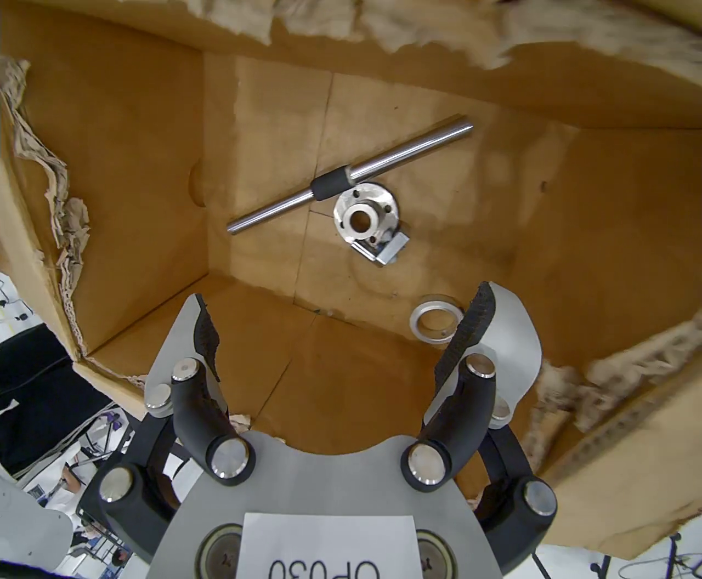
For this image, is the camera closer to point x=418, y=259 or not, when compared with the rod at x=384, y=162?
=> No.
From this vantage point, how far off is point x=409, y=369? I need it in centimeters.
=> 26.1 cm.
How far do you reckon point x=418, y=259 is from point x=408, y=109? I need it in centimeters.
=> 12.3 cm.
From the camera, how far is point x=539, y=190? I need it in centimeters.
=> 19.0 cm.
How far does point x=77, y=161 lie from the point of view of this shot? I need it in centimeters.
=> 15.7 cm.
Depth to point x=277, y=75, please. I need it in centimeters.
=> 20.8 cm.
